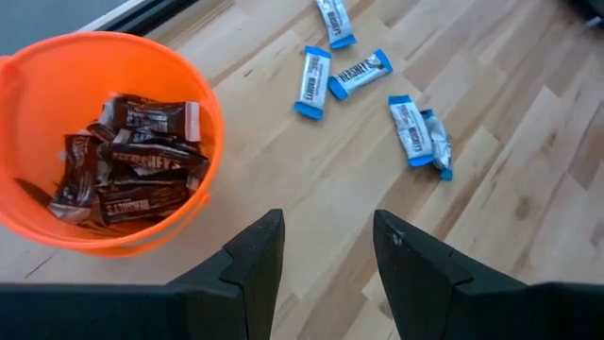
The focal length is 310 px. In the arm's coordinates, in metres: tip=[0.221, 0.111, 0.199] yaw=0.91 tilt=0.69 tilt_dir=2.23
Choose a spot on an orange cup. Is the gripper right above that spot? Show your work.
Orange cup: at (63, 75)
Going straight down, the gripper lands at: (271, 256)
Error right in the image: about -0.167 m
Error up in the image: about 0.120 m
Image right, in the arm's axes = (cos(yaw), sin(yaw)) = (cos(0.91), sin(0.91)) = (0.614, 0.790)
Image up, in the arm's axes = (-sin(yaw), cos(yaw)) = (-0.790, 0.614)
Move = error right * image right + error up * image up = -0.167 * (0.614, 0.790) + 0.120 * (-0.790, 0.614) = (-0.197, -0.058) m
New position = tip + move = (0.221, 0.111) + (-0.197, -0.058) = (0.024, 0.053) m
Length of the move = sqrt((-0.197)^2 + (-0.058)^2) = 0.205 m
Lined up (within 0.02 m)? 0.205 >= 0.02, so no
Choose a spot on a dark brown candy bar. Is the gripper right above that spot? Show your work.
Dark brown candy bar: at (70, 206)
Going straight down, the gripper lands at: (271, 256)
Error right in the image: about -0.155 m
Error up in the image: about 0.028 m
Image right, in the arm's axes = (cos(yaw), sin(yaw)) = (cos(0.91), sin(0.91)) = (0.614, 0.790)
Image up, in the arm's axes = (-sin(yaw), cos(yaw)) = (-0.790, 0.614)
Move = error right * image right + error up * image up = -0.155 * (0.614, 0.790) + 0.028 * (-0.790, 0.614) = (-0.117, -0.105) m
New position = tip + move = (0.221, 0.111) + (-0.117, -0.105) = (0.104, 0.006) m
Length of the move = sqrt((-0.117)^2 + (-0.105)^2) = 0.157 m
Lined up (within 0.02 m)? 0.157 >= 0.02, so no
